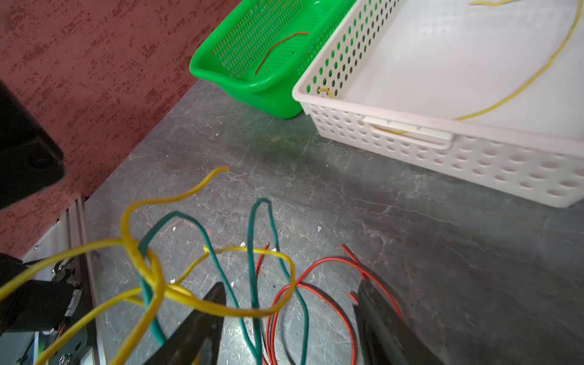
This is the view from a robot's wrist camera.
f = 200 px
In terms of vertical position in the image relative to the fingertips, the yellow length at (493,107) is further up.
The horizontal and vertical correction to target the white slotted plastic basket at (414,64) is 7 inches right and 4 inches up.
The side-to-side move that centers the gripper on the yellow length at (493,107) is 8 inches right.
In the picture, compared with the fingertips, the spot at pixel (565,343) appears lower.
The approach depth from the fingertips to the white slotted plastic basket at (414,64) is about 10 inches.
